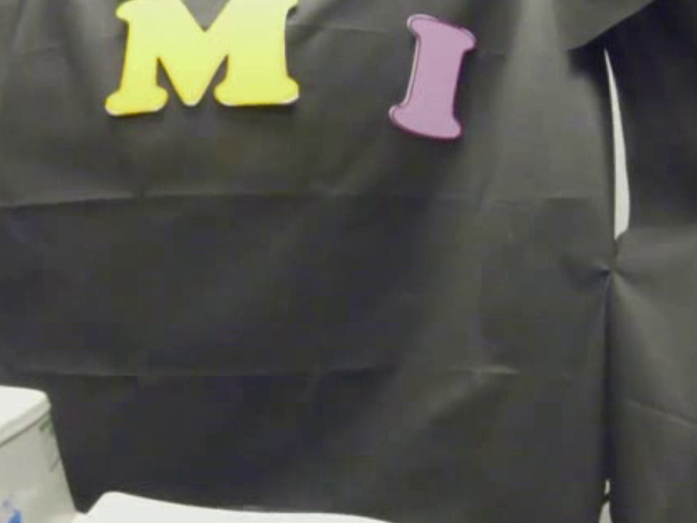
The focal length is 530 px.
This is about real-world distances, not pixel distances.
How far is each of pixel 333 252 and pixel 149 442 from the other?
624mm

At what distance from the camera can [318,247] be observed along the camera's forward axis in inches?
42.95

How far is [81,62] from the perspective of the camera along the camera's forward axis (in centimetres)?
102.0

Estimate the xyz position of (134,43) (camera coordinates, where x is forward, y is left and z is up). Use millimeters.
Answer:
(1024, 459, 575)

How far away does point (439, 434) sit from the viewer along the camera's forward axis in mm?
1104

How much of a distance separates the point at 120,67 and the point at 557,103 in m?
0.943

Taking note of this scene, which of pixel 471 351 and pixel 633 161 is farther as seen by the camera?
pixel 471 351

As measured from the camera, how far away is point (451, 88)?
1.085 metres

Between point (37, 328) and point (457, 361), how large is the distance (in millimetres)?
929

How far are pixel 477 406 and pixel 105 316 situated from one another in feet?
2.735

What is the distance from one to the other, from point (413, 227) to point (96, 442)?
886 millimetres

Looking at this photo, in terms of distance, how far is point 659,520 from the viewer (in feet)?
2.550

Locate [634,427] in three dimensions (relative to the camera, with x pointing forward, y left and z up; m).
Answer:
(0.915, -0.585, -0.360)

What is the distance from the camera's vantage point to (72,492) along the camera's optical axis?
1.029 metres

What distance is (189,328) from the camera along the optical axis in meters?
1.061

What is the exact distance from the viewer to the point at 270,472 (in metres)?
1.091

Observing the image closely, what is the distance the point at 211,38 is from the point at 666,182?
38.34 inches

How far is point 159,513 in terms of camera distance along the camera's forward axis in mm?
543

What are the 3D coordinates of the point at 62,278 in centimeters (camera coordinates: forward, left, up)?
(102.5, 60.9, -2.2)
